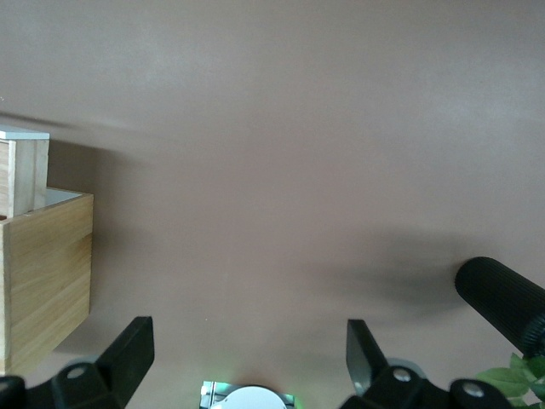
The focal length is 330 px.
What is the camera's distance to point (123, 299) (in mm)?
656

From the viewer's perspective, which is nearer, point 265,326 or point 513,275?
point 513,275

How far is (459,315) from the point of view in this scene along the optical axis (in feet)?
2.15

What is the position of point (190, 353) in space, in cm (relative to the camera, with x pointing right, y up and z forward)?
(-17.6, -30.7, 68.3)

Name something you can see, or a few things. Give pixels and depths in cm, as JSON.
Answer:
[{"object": "box", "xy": [43, 273], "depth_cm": 50.1}, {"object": "drawer", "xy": [21, 170], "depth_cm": 43.9}]

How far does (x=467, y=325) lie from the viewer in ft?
2.16

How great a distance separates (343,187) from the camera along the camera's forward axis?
1.961 ft

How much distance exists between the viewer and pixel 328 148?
58.2 cm

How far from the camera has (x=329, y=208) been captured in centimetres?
60.7

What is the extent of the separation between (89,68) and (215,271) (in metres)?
0.42

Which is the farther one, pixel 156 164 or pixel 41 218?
pixel 156 164

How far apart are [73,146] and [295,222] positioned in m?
0.42

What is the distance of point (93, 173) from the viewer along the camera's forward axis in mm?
597

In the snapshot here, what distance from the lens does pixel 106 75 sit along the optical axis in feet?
1.83

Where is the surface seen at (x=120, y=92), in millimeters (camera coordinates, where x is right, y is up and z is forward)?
(-266, 195, 564)

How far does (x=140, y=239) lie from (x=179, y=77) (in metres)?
0.31

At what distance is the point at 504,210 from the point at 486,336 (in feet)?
0.87
